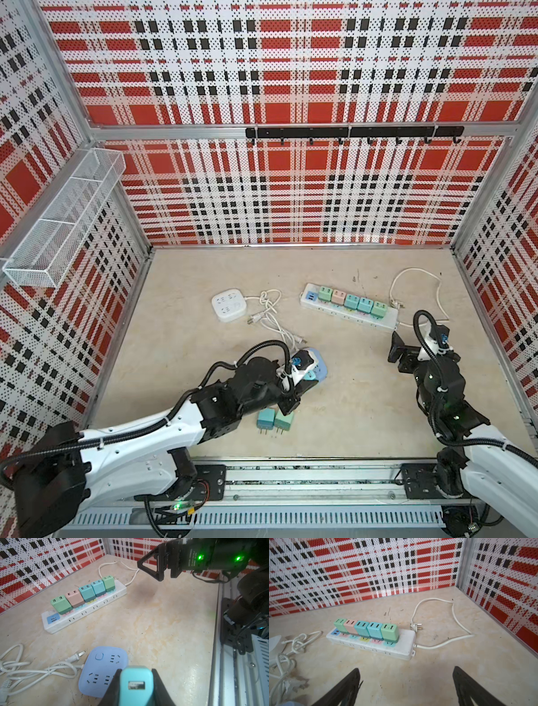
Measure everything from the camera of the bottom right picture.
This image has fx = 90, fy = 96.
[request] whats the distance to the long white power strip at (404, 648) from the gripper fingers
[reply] Approx. 5.9in.
